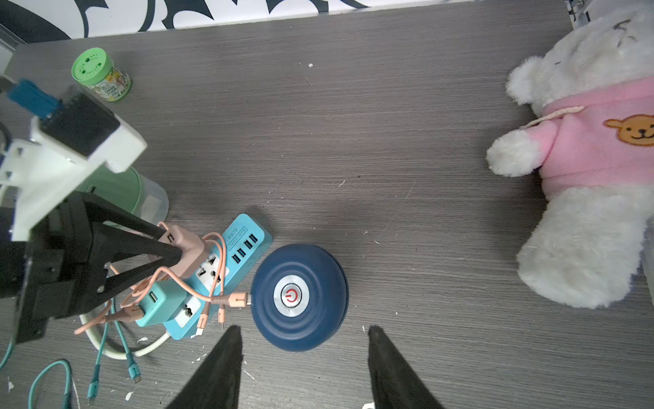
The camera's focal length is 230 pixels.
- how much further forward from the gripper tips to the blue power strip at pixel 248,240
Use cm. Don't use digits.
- Eighteen centimetres.
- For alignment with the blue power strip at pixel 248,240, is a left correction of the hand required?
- Yes.
